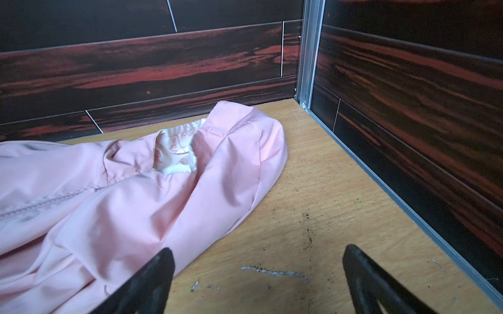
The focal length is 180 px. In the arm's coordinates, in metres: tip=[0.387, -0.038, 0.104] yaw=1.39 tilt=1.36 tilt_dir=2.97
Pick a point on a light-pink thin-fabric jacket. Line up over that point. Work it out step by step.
Light-pink thin-fabric jacket: pixel (100, 203)
Going straight down, the gripper lands at: (260, 307)
Error right in the picture ≈ -0.160 m
Error up in the picture ≈ 0.071 m
Picture right, in the arm's axes = (cos(yaw), sin(yaw)) = (cos(1.39), sin(1.39)) = (0.180, 0.984)
Picture up, in the arm's axes = (-sin(yaw), cos(yaw)) = (-0.984, 0.180)
Move = error right × picture right + error up × picture up = -0.160 × (0.180, 0.984) + 0.071 × (-0.984, 0.180) = (-0.099, -0.145) m
New position = tip + move = (0.387, -0.038) + (-0.099, -0.145) = (0.288, -0.183) m
Distance to move = √((-0.099)² + (-0.145)²) = 0.176 m
Lined up to begin with (within 0.02 m)? 0.176 ≥ 0.02, so no
